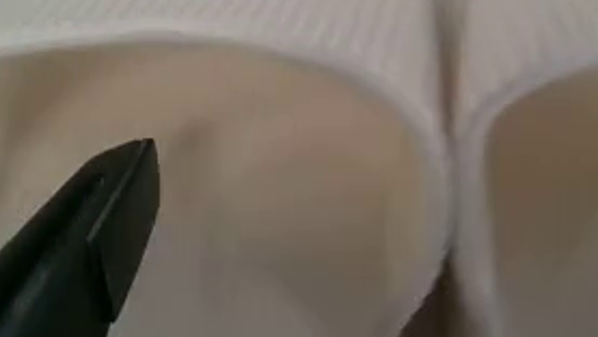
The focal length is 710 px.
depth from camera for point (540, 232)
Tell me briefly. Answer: Point (540, 232) lies at roughly 194 millimeters from the camera.
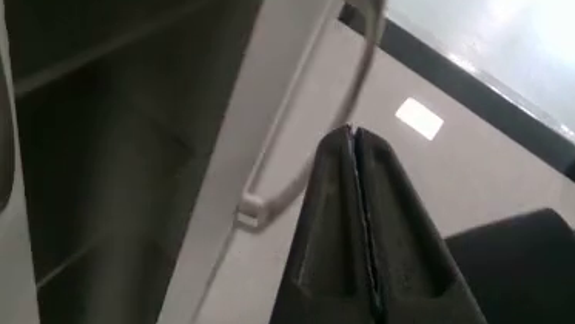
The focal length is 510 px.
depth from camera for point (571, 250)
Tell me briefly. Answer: Point (571, 250) lies at roughly 261 millimeters from the camera.
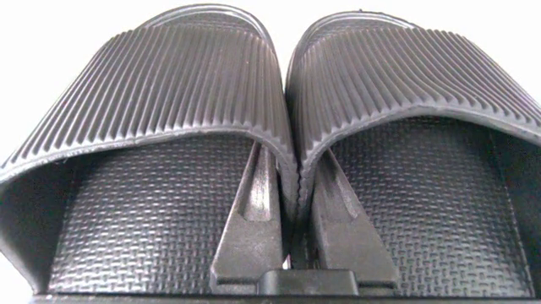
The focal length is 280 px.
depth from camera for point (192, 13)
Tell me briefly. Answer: Point (192, 13) lies at roughly 147 millimeters from the camera.
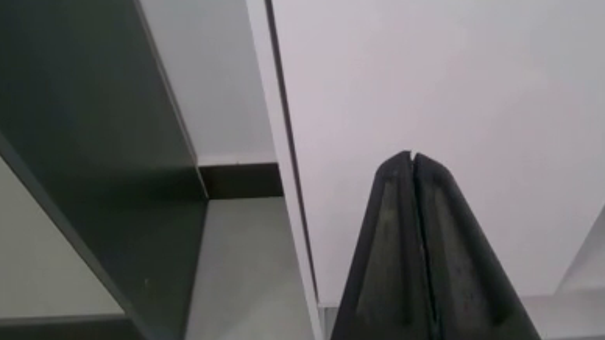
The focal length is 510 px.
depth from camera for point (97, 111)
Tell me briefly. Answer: Point (97, 111) lies at roughly 515 millimeters from the camera.
